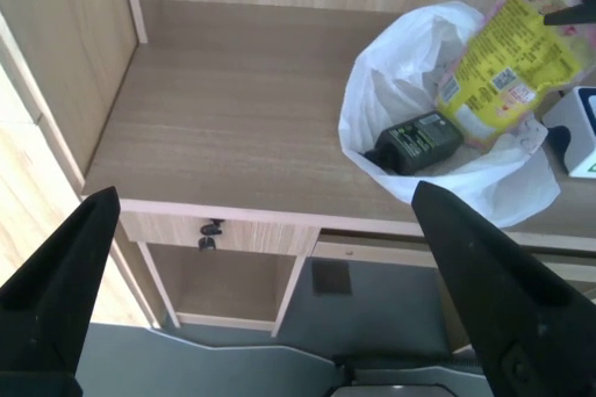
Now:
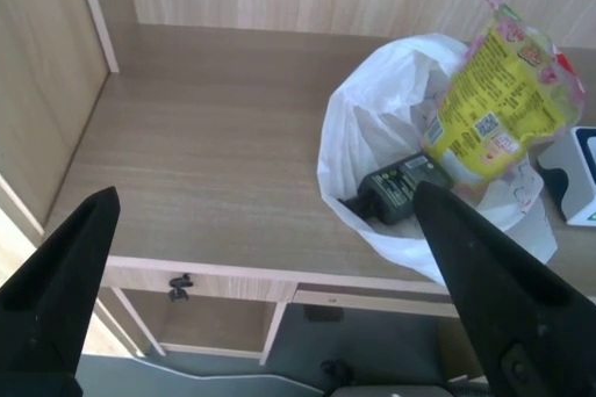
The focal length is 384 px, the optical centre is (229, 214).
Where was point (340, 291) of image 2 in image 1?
[358, 243]
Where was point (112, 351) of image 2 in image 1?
[130, 319]
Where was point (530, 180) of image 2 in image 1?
[535, 131]
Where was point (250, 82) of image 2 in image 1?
[271, 52]
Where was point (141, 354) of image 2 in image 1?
[157, 326]
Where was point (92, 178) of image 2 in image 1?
[127, 134]
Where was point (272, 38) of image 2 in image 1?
[290, 13]
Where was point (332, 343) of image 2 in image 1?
[341, 316]
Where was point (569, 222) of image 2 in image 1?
[571, 174]
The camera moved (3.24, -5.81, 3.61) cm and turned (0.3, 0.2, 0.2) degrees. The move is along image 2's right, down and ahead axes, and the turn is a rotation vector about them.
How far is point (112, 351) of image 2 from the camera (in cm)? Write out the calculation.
Match in image 1: (130, 319)
Lens distortion: small
Corrected for the turn = (130, 319) rotated by (-0.3, -0.2, -0.2) degrees = (129, 322)
Disparity in y = 322 - 351 = -29 px
Pixels from centre = 322 - 214 = 108 px
Depth = (focal length * move down - pixels from centre * move ahead) / disparity = (384 * (-5.81) - 108 * 3.61) / (-29) = (-2231.04 - 389.88) / (-29) = -2620.92 / (-29) = 90.4 cm
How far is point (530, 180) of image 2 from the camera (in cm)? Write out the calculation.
Match in image 1: (535, 131)
Lens distortion: small
Corrected for the turn = (535, 131) rotated by (-0.3, -0.2, -0.2) degrees = (532, 132)
Disparity in y = 132 - 180 = -48 px
Pixels from centre = 132 - 214 = -82 px
Depth = (focal length * move down - pixels from centre * move ahead) / disparity = (384 * (-5.81) - (-82) * 3.61) / (-48) = (-2231.04 - (-296.02)) / (-48) = -1935.02 / (-48) = 40.3 cm
